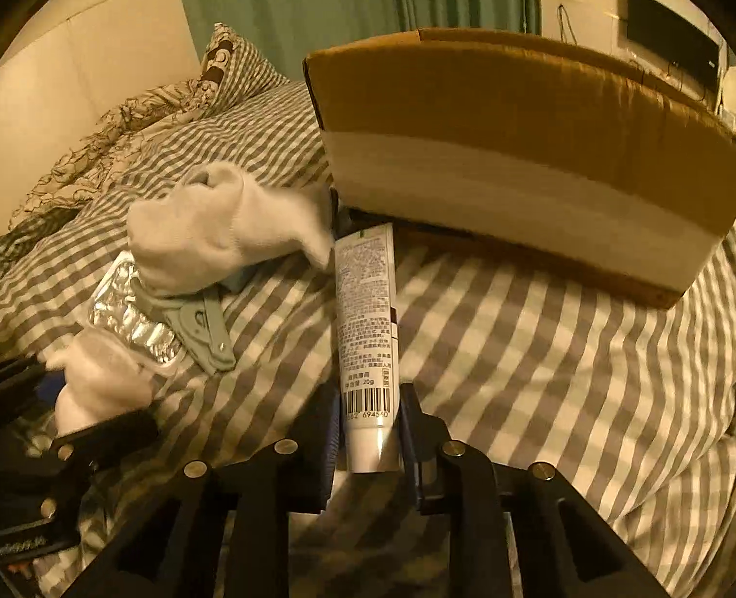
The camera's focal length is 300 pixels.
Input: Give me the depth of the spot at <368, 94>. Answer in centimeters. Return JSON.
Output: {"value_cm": 9.7}
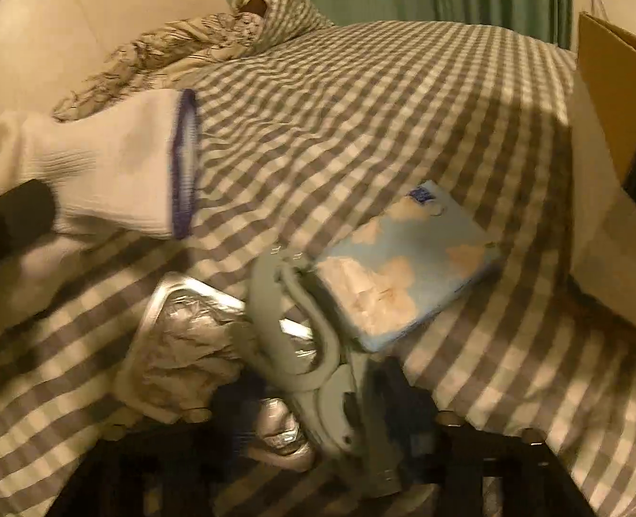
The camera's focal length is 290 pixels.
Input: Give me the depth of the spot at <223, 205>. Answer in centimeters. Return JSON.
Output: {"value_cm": 14.2}
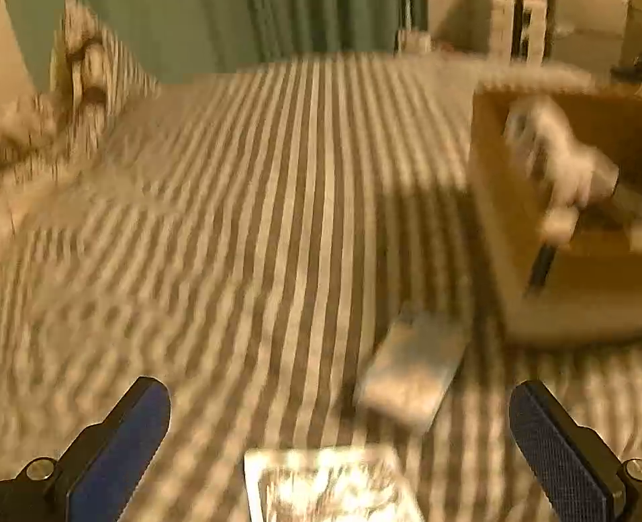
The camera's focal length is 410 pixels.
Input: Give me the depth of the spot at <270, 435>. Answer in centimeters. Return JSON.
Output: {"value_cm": 22.9}
